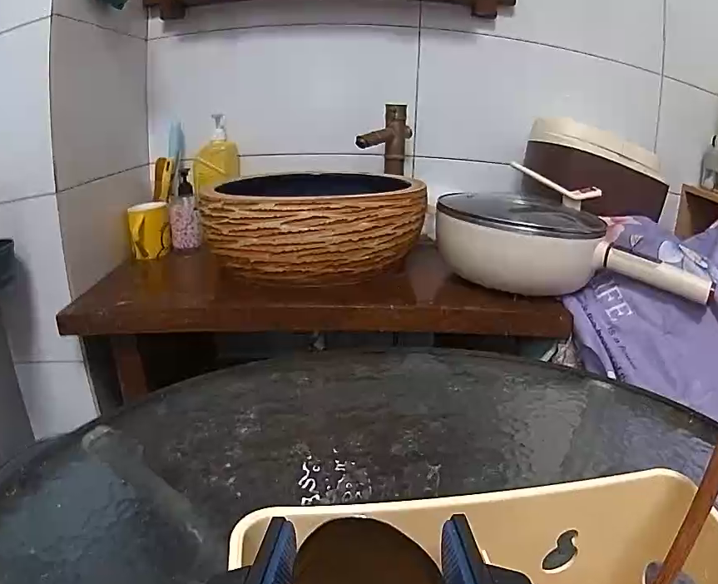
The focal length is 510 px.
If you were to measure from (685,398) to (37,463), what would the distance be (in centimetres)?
80.0

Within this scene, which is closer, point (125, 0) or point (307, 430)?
point (307, 430)

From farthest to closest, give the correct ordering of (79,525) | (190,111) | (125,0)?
(190,111), (125,0), (79,525)

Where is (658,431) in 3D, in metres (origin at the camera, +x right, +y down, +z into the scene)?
(0.296, 0.124, 0.426)

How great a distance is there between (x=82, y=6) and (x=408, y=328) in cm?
78.8

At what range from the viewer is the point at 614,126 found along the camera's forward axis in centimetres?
106.7

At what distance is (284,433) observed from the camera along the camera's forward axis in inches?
16.59

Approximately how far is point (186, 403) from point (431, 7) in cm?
95.6

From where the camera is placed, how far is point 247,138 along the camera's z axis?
1074 millimetres

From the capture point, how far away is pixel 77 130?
2.482 ft

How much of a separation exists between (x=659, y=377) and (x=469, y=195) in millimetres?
436

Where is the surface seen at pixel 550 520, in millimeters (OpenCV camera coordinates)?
(59, 67, 135)

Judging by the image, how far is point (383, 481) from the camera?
36.4cm

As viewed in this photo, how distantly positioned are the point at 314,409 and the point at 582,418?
0.258 meters

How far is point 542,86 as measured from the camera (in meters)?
1.043

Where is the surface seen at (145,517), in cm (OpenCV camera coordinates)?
(-15.5, 15.4, 31.5)

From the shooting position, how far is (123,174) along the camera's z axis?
0.949 meters

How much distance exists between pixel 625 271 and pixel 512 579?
727mm

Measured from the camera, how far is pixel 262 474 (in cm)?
36.7

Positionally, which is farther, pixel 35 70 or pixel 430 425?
pixel 35 70

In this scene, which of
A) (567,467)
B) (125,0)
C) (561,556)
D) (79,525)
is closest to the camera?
(561,556)

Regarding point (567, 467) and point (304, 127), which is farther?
point (304, 127)

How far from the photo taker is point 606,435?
42.2 cm
